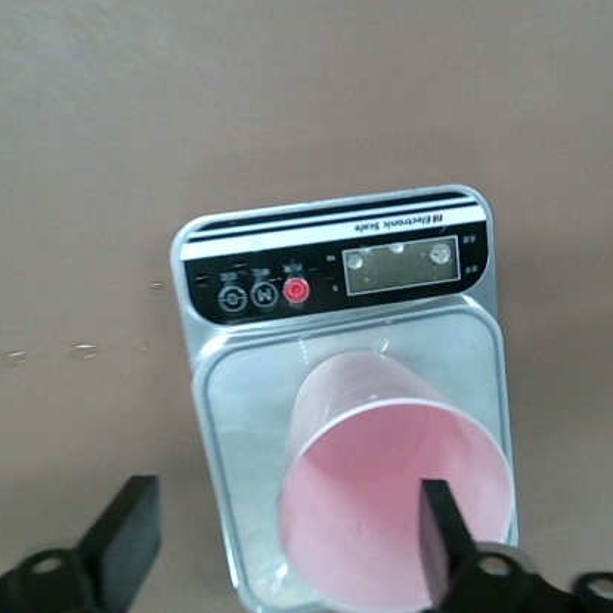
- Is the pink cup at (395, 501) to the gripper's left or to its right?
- The answer is right.
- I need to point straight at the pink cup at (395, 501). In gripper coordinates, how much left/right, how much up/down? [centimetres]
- The in-plane displacement from the gripper axis to the pink cup at (395, 501) amounts to 4.1 cm to the right and 3.9 cm down.
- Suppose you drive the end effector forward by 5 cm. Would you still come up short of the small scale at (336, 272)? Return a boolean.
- True
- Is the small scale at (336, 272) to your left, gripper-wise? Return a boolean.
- False
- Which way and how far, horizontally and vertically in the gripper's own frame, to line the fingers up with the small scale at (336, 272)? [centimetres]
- It's 1.5 cm to the right and 5.9 cm up.
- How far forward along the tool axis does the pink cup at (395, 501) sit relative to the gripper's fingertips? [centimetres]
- Close to 8.1 cm.
